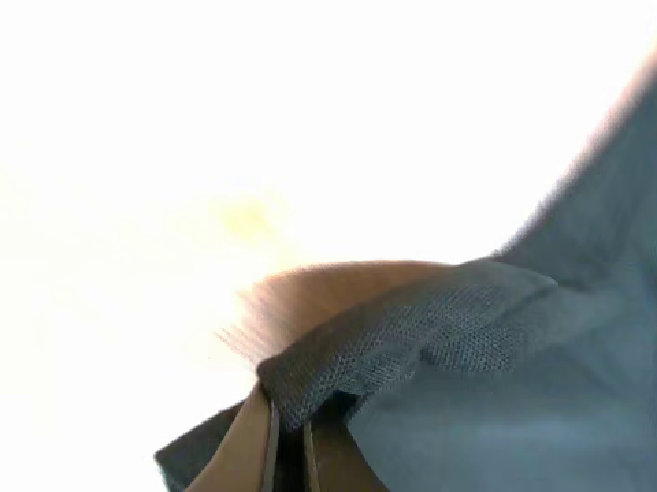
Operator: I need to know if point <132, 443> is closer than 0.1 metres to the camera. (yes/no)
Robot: No
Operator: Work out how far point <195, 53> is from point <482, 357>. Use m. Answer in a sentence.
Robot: The distance is about 0.180 metres.
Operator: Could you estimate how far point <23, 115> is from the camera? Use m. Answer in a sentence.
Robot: I'd say 0.197 metres.
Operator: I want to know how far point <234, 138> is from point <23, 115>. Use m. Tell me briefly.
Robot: About 0.101 metres.
